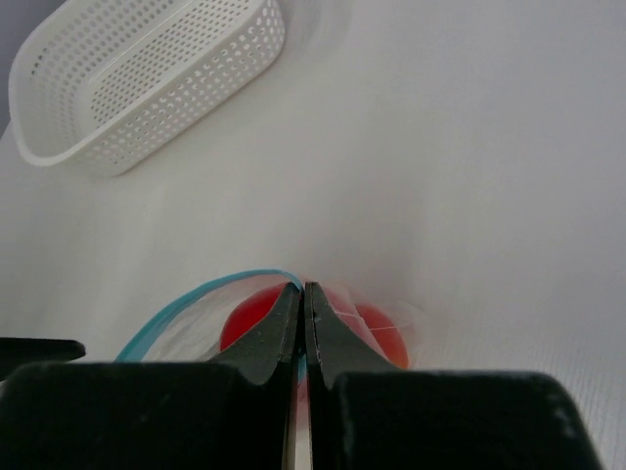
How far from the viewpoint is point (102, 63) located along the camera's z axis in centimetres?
54.7

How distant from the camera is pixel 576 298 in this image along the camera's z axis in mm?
279

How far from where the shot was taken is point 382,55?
39.9 centimetres

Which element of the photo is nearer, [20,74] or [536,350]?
[536,350]

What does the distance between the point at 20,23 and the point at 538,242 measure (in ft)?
2.810

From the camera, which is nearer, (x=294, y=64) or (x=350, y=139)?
(x=350, y=139)

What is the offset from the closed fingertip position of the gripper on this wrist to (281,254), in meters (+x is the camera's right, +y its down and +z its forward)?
(-0.027, -0.005, 0.225)

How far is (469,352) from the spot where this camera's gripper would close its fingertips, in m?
0.202

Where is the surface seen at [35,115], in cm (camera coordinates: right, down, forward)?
(-34.7, -15.4, 47.5)

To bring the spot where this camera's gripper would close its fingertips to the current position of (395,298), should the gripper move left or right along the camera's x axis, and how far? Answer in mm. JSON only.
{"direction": "right", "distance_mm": 74}

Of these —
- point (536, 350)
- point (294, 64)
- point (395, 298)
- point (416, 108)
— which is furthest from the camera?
point (294, 64)

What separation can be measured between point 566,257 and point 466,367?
114 millimetres

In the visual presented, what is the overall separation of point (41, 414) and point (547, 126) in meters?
0.380

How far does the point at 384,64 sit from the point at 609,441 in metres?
0.366

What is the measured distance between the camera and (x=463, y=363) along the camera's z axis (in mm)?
293

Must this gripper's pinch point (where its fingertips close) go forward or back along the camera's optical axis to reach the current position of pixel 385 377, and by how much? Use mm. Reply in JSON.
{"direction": "back", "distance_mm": 115}

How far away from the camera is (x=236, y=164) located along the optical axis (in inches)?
16.72

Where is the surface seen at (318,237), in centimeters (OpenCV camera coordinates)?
(0.5, -0.1, 36.5)

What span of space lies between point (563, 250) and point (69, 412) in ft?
1.100

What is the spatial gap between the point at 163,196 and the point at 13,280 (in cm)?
25.1

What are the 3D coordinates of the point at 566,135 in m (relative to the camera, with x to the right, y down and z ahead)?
(0.210, -0.085, 0.313)

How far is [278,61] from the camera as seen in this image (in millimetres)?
447

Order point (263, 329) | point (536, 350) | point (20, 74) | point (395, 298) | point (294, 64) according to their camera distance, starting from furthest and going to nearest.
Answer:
point (20, 74) → point (294, 64) → point (395, 298) → point (536, 350) → point (263, 329)

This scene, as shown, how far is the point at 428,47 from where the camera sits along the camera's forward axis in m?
0.383

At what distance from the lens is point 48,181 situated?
1.752 ft

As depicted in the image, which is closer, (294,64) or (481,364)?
(481,364)

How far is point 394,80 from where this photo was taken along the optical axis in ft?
1.264
